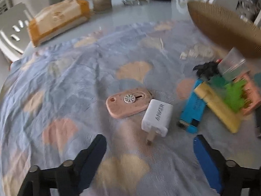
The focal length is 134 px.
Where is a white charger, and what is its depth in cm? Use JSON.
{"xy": [158, 117], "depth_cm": 12.7}
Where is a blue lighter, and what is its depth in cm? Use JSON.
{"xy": [192, 113], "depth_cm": 14.8}
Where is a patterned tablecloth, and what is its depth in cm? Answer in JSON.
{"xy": [68, 77], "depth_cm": 18.2}
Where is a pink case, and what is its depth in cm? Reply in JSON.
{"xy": [127, 103], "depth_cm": 15.3}
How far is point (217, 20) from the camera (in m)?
0.33
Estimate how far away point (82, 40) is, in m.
0.25
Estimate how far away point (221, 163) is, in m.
0.07
